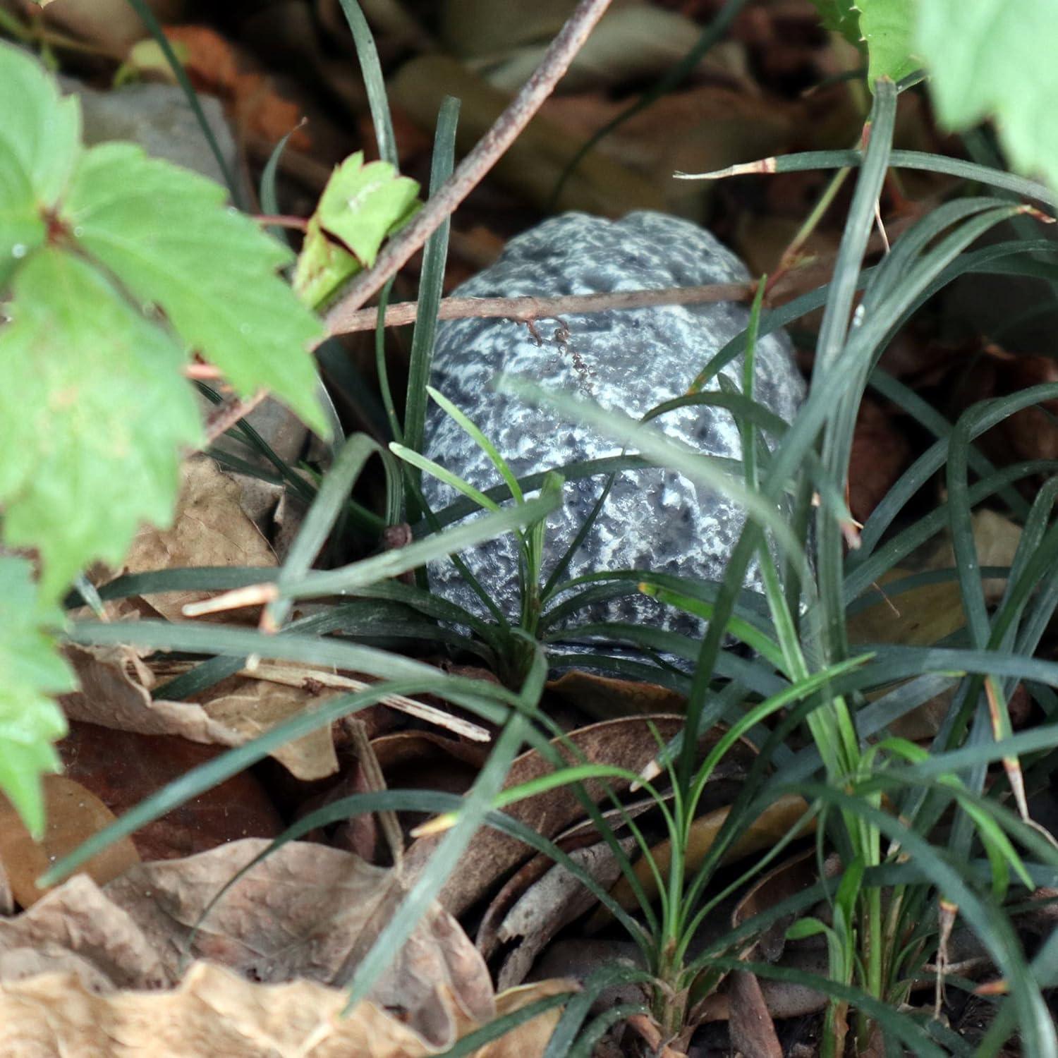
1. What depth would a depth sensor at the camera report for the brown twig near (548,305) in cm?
~41.7 cm
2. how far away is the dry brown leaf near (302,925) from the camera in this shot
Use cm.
~35.5 cm
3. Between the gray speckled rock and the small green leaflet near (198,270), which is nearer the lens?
the small green leaflet
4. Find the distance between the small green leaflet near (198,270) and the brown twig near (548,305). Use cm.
~13.4 cm
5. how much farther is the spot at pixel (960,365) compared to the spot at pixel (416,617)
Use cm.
~13.0 cm
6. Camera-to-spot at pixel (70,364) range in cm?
~29.0 cm
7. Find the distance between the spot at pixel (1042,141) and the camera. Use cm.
~28.3 cm
